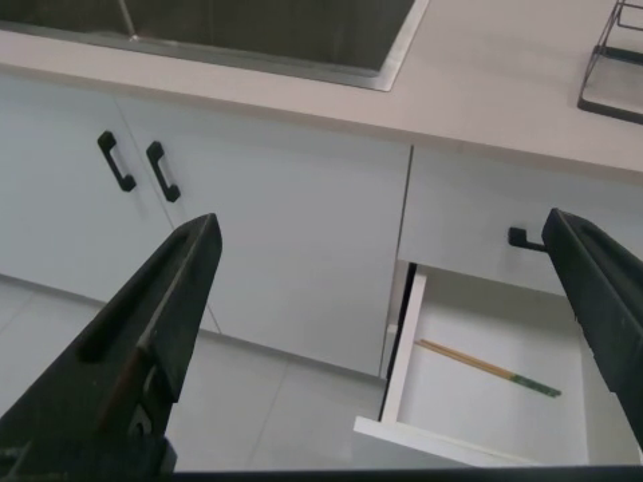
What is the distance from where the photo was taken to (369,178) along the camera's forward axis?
1.656 ft

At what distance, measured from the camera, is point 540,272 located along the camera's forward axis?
0.54 metres

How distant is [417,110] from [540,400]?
49.8 centimetres

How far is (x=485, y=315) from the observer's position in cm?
73.5

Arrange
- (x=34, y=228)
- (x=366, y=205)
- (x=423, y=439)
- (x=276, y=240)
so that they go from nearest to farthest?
(x=423, y=439)
(x=366, y=205)
(x=276, y=240)
(x=34, y=228)

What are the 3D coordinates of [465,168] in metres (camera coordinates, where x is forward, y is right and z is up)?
(0.451, 0.152, 0.077)

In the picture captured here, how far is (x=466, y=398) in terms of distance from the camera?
0.65m

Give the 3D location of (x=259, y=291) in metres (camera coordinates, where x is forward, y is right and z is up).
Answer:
(0.784, -0.112, -0.090)

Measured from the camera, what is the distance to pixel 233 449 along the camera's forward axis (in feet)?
2.91

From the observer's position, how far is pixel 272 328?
874 mm

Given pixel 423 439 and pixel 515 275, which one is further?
pixel 515 275

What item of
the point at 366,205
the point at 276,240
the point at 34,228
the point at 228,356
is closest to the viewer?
the point at 366,205

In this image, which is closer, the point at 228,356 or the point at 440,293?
the point at 440,293

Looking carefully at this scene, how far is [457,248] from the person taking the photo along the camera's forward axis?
55.7 cm

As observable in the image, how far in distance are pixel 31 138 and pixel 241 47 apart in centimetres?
33.6

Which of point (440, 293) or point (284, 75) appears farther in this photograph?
point (440, 293)

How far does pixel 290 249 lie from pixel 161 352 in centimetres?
57.7

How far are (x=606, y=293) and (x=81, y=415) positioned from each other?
0.10 meters

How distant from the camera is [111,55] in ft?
1.73

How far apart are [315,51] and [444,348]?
19.18 inches

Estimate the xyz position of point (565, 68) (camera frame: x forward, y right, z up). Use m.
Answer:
(0.486, 0.284, 0.201)

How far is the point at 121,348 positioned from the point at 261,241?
58.9 centimetres

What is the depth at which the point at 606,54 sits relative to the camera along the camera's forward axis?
0.51m
